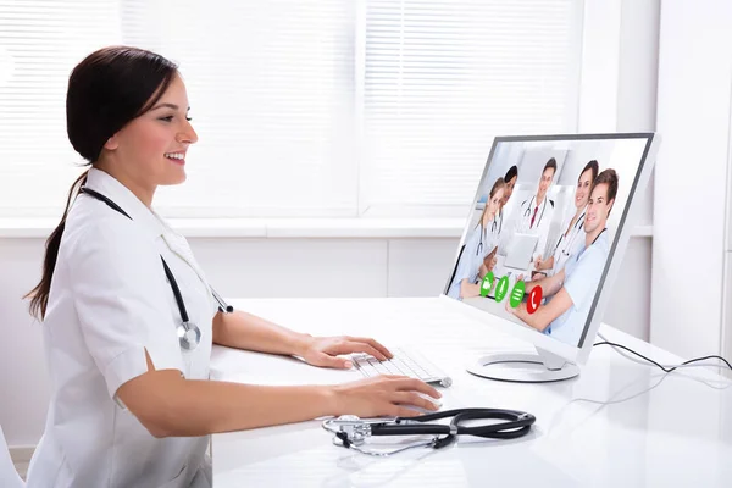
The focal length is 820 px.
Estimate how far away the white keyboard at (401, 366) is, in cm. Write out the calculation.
Edge pixels: (353, 364), (450, 378)
Real size ≈ 17.2 cm
Size in pixels = √((450 - 353)² + (378 - 364)²) = 98 px
Distance from the camera = focal length · real size / size in pixels = 820 · 17.2 / 98 = 143.9 cm
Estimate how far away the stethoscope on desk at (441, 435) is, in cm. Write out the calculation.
Edge pixels: (333, 438), (533, 423)
Real size ≈ 26.5 cm
Size in pixels = √((533 - 333)² + (438 - 423)²) = 201 px
Distance from the camera = focal length · real size / size in pixels = 820 · 26.5 / 201 = 108.1 cm
